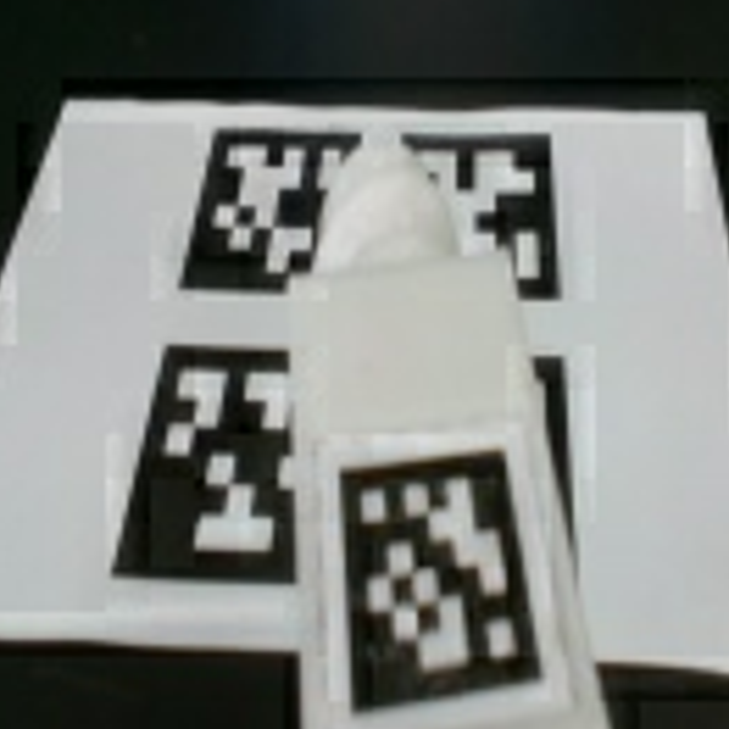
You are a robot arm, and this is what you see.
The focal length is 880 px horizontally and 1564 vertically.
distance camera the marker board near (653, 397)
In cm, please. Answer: 22.7 centimetres.
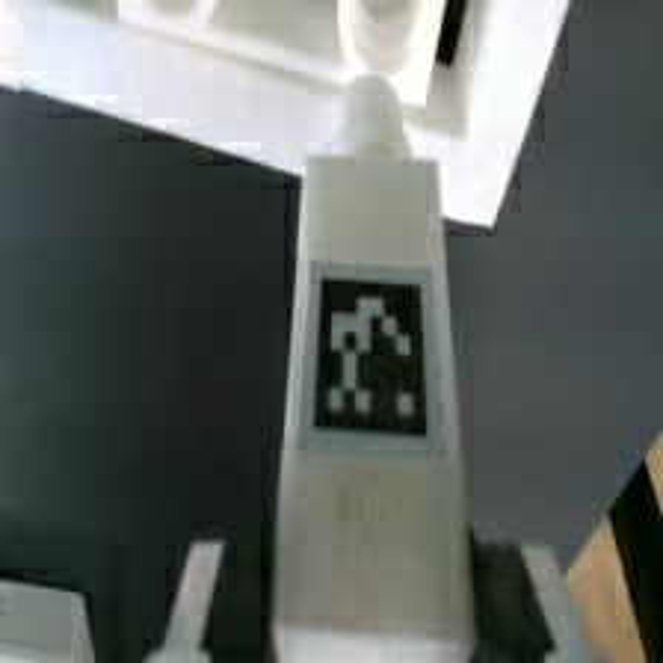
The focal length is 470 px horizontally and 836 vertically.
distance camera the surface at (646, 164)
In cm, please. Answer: 20.7 centimetres.
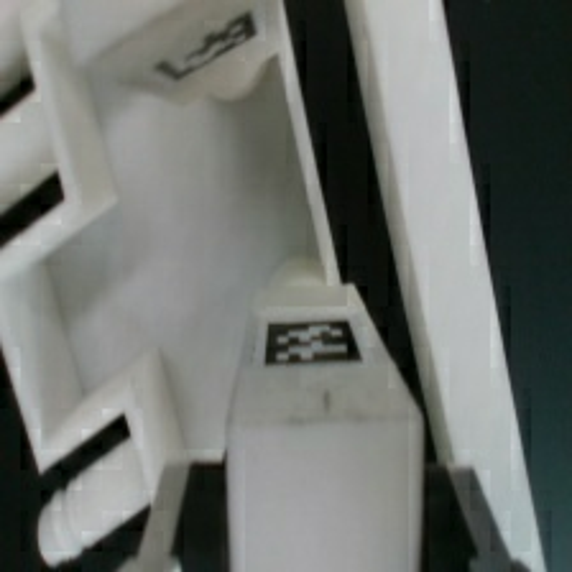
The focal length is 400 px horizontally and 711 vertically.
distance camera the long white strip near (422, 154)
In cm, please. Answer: 11.5 centimetres.
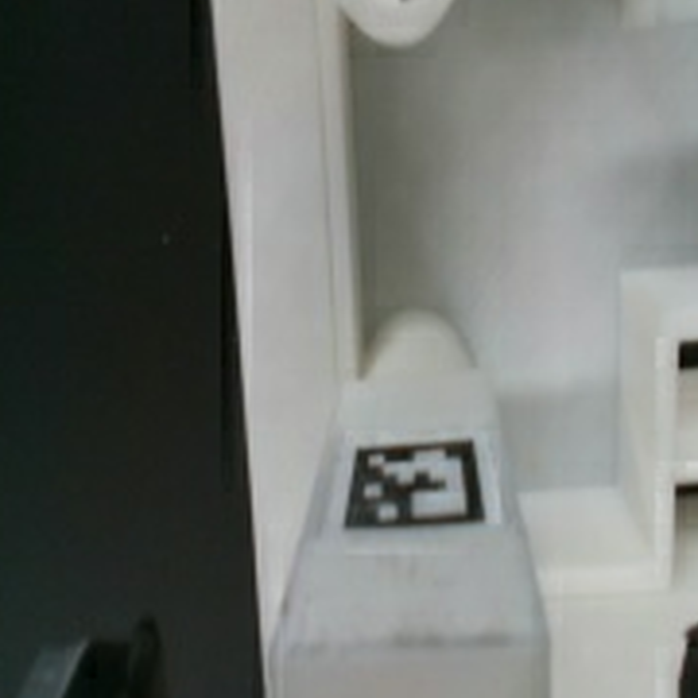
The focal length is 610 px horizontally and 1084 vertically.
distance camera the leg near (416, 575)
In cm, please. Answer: 7.4 centimetres.
